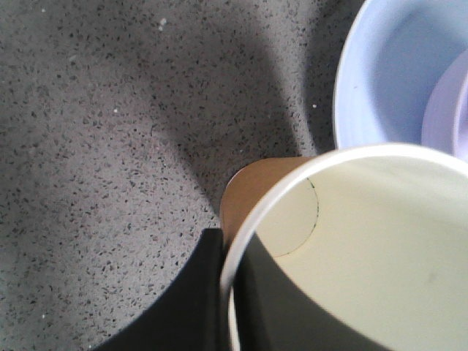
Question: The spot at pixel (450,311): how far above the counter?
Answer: About 11.1 centimeters.

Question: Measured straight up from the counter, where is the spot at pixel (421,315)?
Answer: About 10.4 centimeters.

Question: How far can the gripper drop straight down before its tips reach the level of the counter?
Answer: About 9.8 centimeters.

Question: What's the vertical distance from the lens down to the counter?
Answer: About 21.7 centimeters.

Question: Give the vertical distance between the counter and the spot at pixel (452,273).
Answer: About 10.9 centimeters.

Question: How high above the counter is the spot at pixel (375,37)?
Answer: About 1.8 centimeters.

